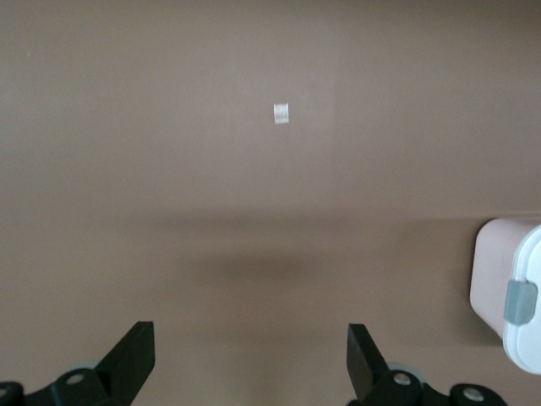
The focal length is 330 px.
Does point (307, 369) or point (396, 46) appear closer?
point (396, 46)

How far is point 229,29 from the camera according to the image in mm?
512

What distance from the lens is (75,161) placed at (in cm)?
54.9

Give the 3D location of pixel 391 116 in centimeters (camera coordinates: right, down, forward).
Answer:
(19.8, -15.0, 54.3)

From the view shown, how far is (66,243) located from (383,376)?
61.8cm

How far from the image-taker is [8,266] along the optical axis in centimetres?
58.5

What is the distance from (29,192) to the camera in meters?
0.56

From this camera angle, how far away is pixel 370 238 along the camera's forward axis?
58.5 centimetres

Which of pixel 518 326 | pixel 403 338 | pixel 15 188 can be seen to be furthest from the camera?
pixel 403 338

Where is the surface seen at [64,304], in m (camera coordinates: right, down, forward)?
(-0.386, 0.182, 0.601)

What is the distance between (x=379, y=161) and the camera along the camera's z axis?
21.96 inches

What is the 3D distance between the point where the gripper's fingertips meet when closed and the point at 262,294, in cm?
45.0

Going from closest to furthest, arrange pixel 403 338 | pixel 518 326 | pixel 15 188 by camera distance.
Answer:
pixel 518 326
pixel 15 188
pixel 403 338

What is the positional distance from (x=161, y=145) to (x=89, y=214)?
177mm

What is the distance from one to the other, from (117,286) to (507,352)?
652 millimetres

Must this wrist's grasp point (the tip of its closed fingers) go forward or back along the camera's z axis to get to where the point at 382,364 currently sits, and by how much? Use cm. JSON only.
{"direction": "back", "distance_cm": 4.8}

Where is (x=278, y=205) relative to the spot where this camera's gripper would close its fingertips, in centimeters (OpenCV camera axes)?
(2.0, -6.3, 40.6)

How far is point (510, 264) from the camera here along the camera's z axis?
0.47 metres

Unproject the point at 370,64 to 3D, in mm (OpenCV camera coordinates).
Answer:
(158, -229, 526)

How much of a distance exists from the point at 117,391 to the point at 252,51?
0.51 metres

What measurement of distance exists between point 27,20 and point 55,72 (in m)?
0.08

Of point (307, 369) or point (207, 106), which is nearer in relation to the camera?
point (207, 106)

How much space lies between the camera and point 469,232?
58.7 centimetres

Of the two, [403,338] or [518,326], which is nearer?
[518,326]

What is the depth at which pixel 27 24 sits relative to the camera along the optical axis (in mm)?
506

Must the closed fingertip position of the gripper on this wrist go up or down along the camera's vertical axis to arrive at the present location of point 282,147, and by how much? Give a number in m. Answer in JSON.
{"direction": "up", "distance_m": 0.161}

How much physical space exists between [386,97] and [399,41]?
8.9 centimetres
